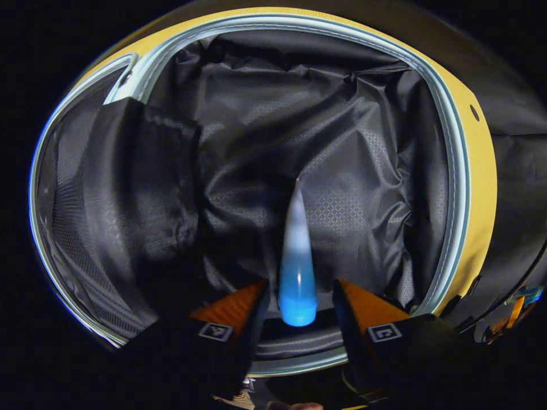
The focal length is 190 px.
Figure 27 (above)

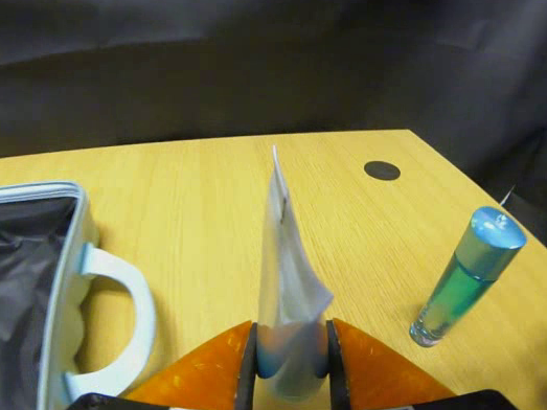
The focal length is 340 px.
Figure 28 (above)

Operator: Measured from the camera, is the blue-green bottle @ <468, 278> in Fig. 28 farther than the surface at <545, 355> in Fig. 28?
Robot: no
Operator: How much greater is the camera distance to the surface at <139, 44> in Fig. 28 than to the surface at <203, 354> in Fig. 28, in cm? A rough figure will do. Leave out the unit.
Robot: 27
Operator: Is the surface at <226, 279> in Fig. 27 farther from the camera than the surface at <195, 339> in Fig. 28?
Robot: no
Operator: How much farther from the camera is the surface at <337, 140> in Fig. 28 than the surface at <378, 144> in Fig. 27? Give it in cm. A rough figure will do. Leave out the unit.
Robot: 38
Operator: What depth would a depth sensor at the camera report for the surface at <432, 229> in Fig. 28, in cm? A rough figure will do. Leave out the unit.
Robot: 35
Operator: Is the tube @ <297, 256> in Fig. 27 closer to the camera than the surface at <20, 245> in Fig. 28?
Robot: yes
